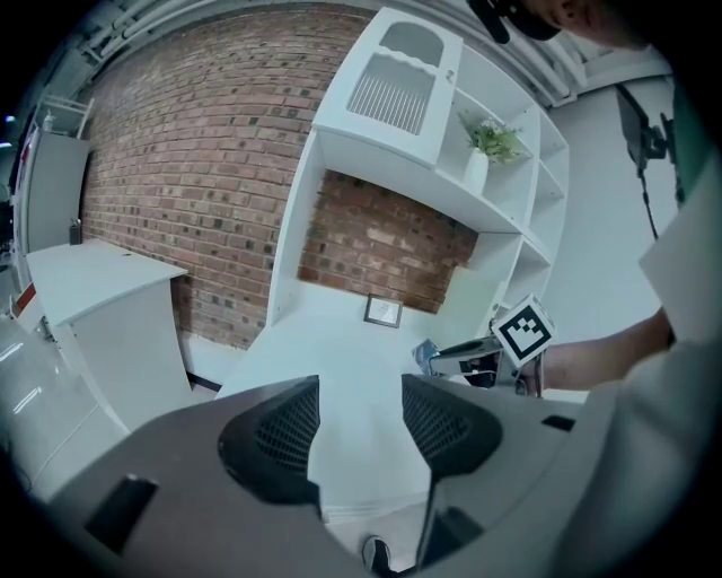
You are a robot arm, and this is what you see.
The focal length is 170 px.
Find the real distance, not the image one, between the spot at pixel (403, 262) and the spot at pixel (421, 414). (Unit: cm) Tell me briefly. From the spot at pixel (403, 262) to the spot at pixel (421, 414) it is 72.0 centimetres.
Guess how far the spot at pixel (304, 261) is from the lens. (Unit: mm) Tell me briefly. In camera coordinates, the spot at pixel (304, 261) has a depth of 698 millimetres.
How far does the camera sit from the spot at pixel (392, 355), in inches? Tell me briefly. Along the camera's viewing axis, the spot at pixel (392, 355) is 19.8 inches out.
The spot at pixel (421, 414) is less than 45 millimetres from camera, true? No
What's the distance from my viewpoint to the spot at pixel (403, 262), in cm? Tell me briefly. The z-distance from the camera to the spot at pixel (403, 262) is 75.1 centimetres.
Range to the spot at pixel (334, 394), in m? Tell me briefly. The depth of the spot at pixel (334, 394) is 0.309 metres.
